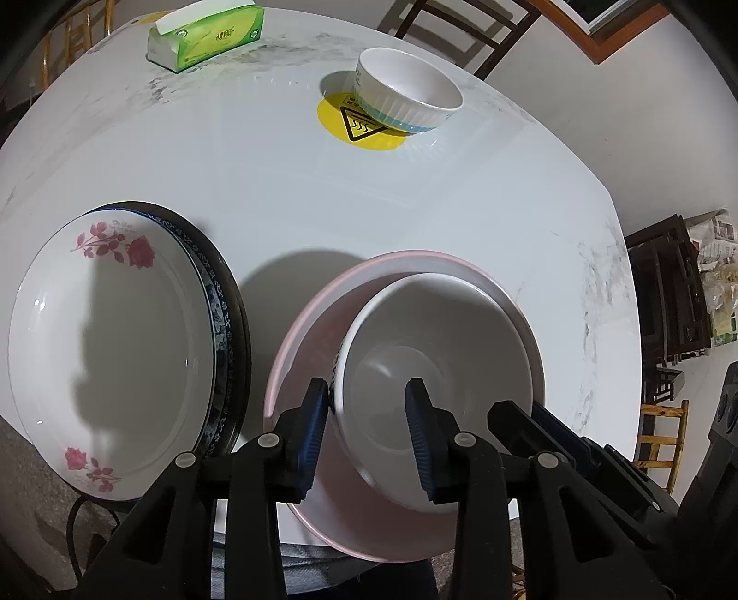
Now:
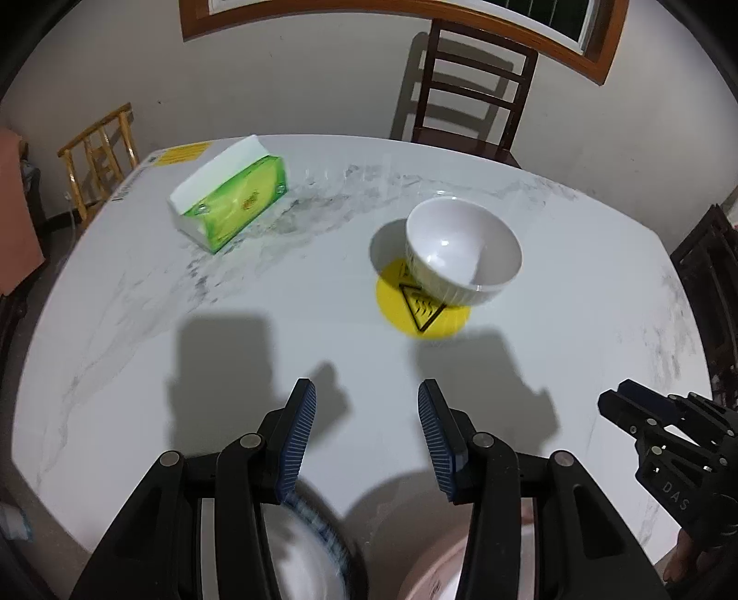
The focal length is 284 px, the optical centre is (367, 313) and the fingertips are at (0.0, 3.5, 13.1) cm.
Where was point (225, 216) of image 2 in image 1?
[200, 39]
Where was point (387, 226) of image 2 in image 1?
[342, 72]
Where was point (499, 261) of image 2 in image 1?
[443, 102]
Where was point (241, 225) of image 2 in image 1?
[210, 53]
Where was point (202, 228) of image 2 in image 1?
[175, 47]
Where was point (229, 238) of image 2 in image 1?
[195, 62]
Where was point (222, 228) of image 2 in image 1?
[193, 49]
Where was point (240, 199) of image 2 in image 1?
[217, 30]
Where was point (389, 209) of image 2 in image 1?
[348, 63]
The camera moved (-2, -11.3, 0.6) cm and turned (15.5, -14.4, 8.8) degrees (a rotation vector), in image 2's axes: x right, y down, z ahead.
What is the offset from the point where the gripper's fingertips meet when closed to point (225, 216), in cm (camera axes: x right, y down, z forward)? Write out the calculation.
In image 1: (200, 39)
Lens distortion: too large to triangulate
Depth by eye ≈ 26.7 cm
Right of the camera ≈ -15.3 cm
Down from the camera ≈ -10.5 cm
Offset = (right, down, depth) - fingertips = (-15.3, -10.5, 26.7) - (0.0, 3.5, 13.1) = (-15.3, -14.0, 13.6) cm
Would closing now pinch that exact spot? no
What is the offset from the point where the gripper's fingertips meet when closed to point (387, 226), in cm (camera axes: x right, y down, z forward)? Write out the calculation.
In image 1: (342, 72)
Lens distortion: too large to triangulate
Depth by eye ≈ 32.4 cm
Right of the camera ≈ 2.4 cm
Down from the camera ≈ -10.4 cm
Offset = (right, down, depth) - fingertips = (2.4, -10.4, 32.4) - (0.0, 3.5, 13.1) = (2.4, -13.9, 19.3) cm
Would closing now pinch that exact spot? no
